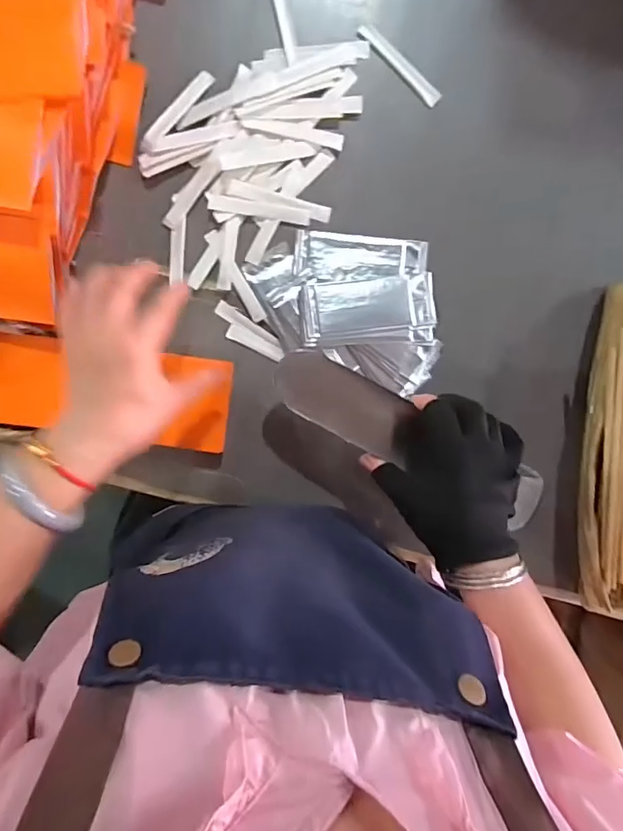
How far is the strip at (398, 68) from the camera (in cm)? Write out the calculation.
Edge pixels: (359, 25), (437, 103)
Physical span: about 9.8 cm
Span in the image = sqrt((437 - 359)^2 + (103 - 25)^2) = 110 px
Focal length: about 480 px
Depth = focal length * physical span / span in the image = 480 * 9.8 / 110 = 42.8 cm
